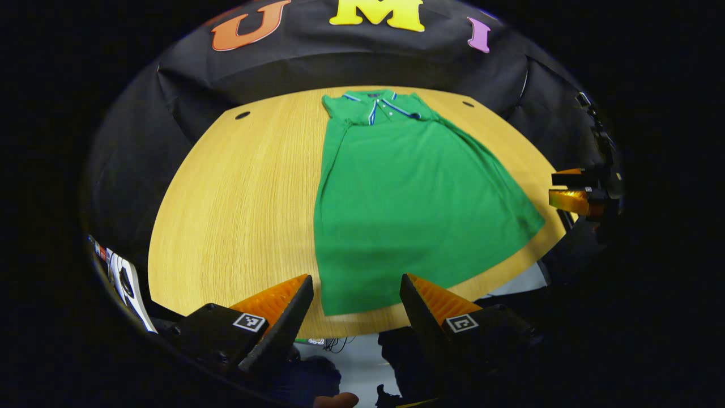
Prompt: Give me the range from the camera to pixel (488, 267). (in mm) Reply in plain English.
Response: Pixel (488, 267) sits about 169 mm away.

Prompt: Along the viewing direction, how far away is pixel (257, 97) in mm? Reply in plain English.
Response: I'd say 461 mm.

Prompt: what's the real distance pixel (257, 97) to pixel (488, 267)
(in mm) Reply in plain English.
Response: Straight line: 813 mm.

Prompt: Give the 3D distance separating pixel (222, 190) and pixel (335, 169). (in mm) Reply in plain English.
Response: ~189 mm

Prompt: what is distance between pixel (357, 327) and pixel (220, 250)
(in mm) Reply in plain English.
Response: It's about 191 mm.

